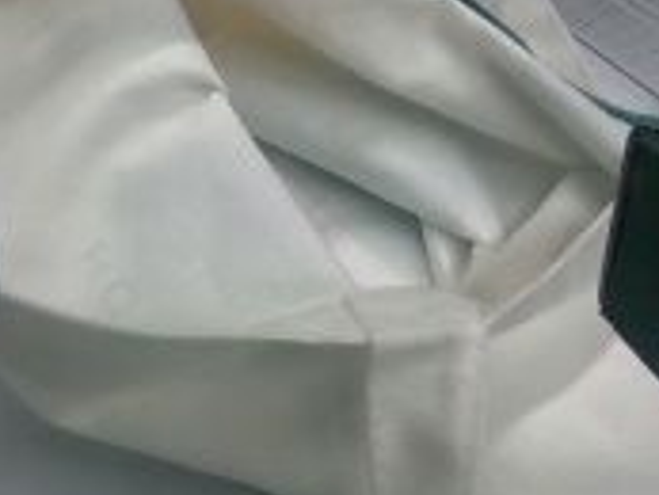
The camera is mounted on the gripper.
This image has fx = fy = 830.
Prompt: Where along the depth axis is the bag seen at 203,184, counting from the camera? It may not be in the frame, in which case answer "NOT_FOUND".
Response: 20.1cm

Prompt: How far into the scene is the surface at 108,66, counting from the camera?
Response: 20.9cm

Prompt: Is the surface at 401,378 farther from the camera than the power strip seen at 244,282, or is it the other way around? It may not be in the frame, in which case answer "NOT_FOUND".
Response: NOT_FOUND

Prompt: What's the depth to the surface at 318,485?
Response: 18.2cm

